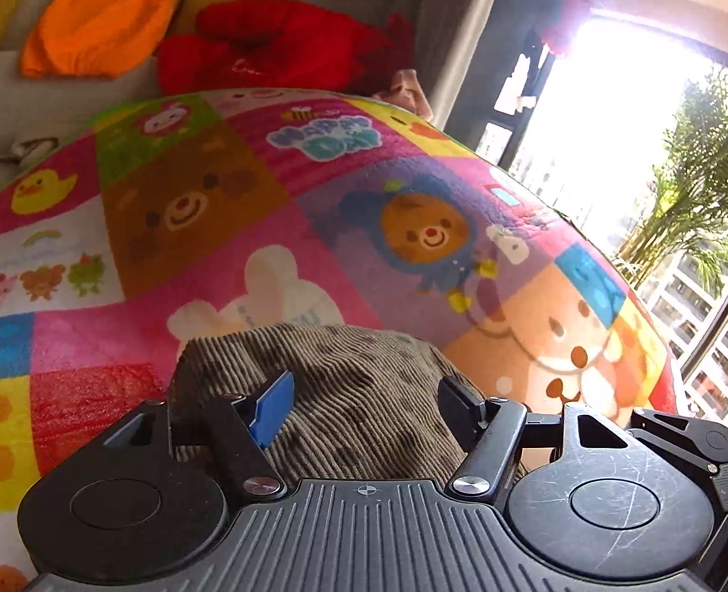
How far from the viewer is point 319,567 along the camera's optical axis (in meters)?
0.042

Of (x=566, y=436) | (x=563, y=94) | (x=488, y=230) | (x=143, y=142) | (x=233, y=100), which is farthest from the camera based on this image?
(x=563, y=94)

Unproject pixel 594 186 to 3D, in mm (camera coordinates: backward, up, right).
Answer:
(-1947, 737, 1553)

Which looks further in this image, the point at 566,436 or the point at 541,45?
the point at 541,45

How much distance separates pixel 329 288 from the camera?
309 millimetres

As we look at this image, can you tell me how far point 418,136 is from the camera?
17.95 inches

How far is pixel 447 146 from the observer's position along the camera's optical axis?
0.476 metres

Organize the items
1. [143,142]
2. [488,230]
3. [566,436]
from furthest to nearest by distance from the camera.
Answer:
[143,142]
[488,230]
[566,436]

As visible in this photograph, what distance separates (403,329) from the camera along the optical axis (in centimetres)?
30.2

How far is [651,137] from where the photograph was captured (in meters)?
1.496

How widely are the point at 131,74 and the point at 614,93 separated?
2605mm

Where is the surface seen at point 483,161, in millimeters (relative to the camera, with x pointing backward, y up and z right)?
(-480, 199, 177)

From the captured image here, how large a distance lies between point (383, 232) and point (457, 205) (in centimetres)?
8.8

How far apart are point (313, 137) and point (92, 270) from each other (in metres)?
0.286

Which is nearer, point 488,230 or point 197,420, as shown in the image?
point 197,420

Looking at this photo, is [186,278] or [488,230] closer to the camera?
[186,278]

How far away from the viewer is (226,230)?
1.045 feet

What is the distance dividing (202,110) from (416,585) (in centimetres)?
54.4

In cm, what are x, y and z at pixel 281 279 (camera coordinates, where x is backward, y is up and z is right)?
(-30.8, 1.4, -7.3)

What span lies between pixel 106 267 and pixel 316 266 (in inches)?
8.73

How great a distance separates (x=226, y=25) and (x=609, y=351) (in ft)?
2.865

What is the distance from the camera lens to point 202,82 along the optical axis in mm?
549

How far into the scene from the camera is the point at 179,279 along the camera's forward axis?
0.974 feet
